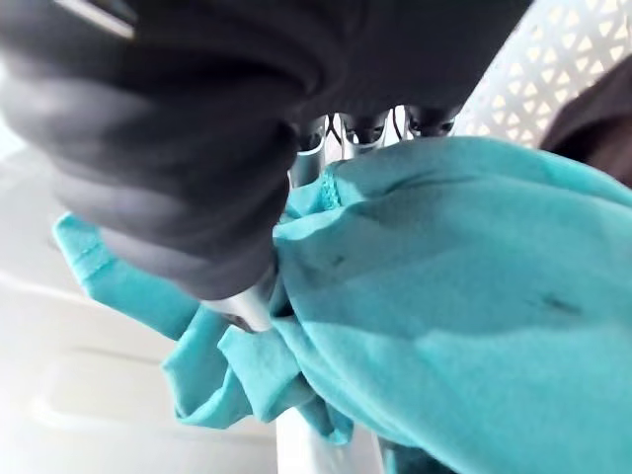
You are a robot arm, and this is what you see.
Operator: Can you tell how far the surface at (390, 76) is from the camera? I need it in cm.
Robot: 7.0 centimetres
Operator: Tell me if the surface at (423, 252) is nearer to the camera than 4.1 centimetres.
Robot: nope
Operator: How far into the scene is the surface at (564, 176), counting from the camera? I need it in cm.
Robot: 10.3 centimetres
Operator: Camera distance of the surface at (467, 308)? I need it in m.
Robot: 0.086 metres
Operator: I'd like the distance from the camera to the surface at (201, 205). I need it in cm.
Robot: 6.1 centimetres
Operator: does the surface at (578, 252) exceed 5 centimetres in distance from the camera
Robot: yep
